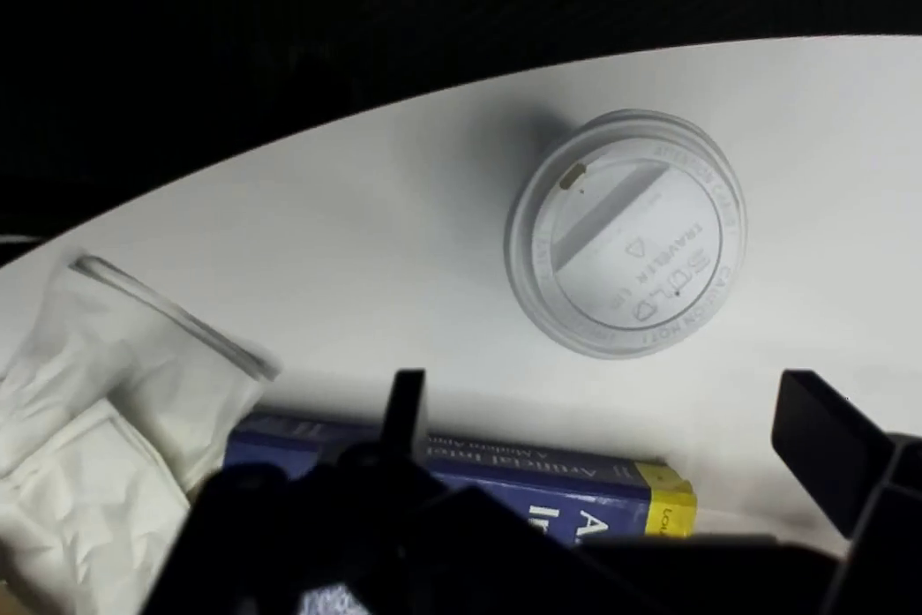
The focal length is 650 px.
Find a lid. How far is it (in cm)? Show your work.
Pixel: (626, 230)
Endpoints: (528, 314), (724, 162)
Apparent span = sqrt((724 - 528)^2 + (314 - 162)^2) = 248 px
Real span: about 8.5 cm
Depth = focal length * real span / apparent span = 650 * 8.5 / 248 = 22.3 cm
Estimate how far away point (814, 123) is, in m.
0.340
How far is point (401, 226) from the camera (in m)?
0.343
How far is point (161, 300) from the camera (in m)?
0.342
